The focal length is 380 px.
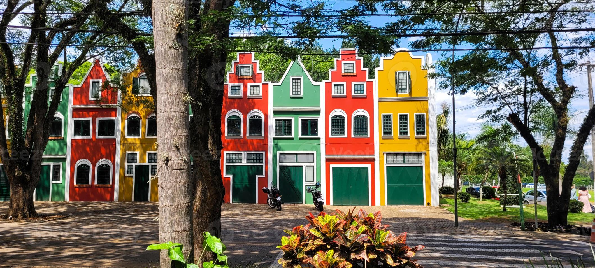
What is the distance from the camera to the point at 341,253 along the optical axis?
396 centimetres

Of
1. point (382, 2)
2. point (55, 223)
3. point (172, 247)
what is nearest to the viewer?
point (172, 247)

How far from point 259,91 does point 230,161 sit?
4.48m

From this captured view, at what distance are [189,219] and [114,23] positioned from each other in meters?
5.33

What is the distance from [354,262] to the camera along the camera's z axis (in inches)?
155

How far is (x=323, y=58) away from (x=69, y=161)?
18.1 m

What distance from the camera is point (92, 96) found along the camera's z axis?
23.2 meters

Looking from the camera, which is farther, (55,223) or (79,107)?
(79,107)

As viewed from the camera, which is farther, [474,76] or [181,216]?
[474,76]

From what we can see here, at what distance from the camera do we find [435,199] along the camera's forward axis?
70.1 ft

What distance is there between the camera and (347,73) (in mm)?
22372

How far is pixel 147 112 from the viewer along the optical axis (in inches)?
905

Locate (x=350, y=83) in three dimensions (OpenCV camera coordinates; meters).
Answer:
(3.09, -2.95, 22.40)

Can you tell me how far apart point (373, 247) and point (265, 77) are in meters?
31.5

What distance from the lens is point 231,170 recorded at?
22.3m

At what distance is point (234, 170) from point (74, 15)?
1126 centimetres

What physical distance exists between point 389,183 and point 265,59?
1574 centimetres

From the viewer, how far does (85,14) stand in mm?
9574

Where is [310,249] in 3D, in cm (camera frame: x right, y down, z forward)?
(14, 126, 412)

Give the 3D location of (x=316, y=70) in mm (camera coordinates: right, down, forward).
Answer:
(1783, -6033, 36387)

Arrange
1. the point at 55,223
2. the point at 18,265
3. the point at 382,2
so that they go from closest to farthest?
the point at 18,265 < the point at 382,2 < the point at 55,223

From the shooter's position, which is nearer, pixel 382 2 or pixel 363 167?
pixel 382 2

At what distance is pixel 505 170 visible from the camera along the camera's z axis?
909 inches
